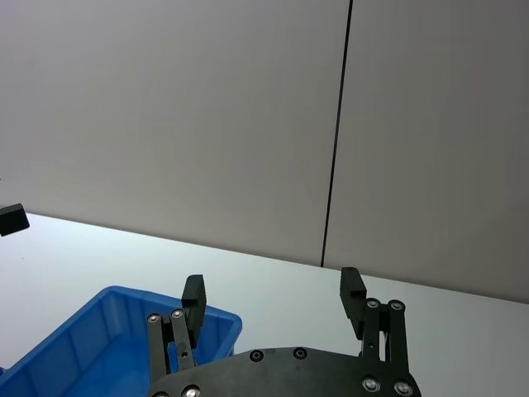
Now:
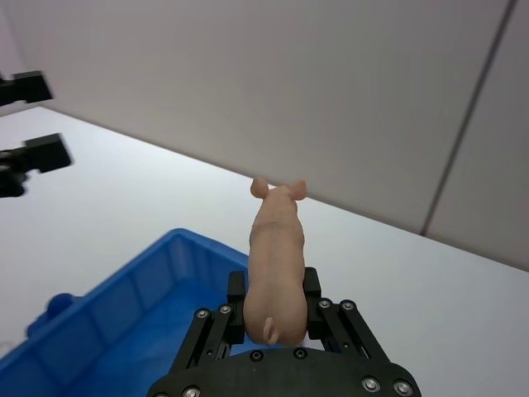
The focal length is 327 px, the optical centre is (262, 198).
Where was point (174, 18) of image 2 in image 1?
[91, 108]
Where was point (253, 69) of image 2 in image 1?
[166, 146]
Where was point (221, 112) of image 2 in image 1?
[140, 184]
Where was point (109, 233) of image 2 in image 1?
[31, 309]
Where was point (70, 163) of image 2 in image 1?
[28, 226]
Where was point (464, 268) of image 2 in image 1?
hidden
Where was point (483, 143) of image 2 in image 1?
[345, 189]
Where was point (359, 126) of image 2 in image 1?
[258, 185]
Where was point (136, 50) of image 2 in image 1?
[52, 136]
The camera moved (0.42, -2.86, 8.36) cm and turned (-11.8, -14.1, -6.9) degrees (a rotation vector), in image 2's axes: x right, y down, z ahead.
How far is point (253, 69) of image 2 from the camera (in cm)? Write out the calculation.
Match in image 1: (166, 146)
Lens distortion: small
With the camera's turn undone = (166, 146) rotated by (11.8, 14.1, 6.9) degrees = (257, 70)
Parallax in x = 257 − 253 = 4 px, too small to triangulate
Depth ≈ 48.6 cm
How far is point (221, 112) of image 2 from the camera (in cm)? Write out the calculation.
Match in image 1: (140, 184)
Lens distortion: small
With the camera's turn undone = (140, 184) rotated by (11.8, 14.1, 6.9) degrees = (230, 108)
Parallax in x = 230 − 221 = 9 px, too small to triangulate
Depth ≈ 55.8 cm
